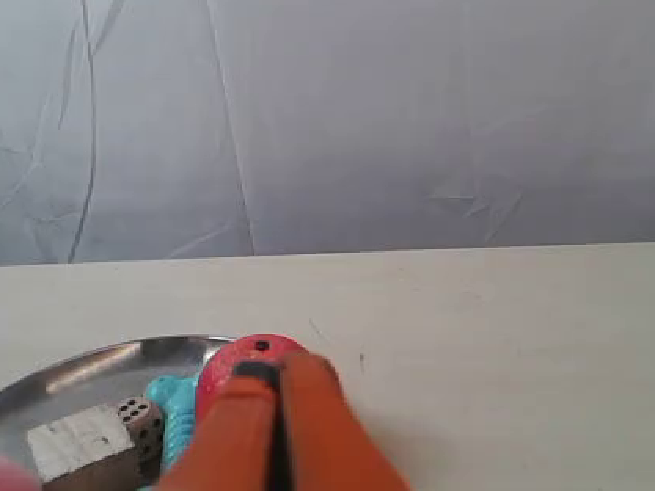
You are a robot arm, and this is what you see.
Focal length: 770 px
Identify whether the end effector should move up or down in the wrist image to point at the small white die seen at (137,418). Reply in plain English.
Shift down, then it points at the small white die seen at (137,418).
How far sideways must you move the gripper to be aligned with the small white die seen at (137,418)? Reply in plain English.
Around 83 mm to the left.
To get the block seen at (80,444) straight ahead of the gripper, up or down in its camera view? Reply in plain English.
It has to go down to point at the block seen at (80,444).
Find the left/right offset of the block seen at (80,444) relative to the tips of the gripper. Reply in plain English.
Should be 104 mm to the left.
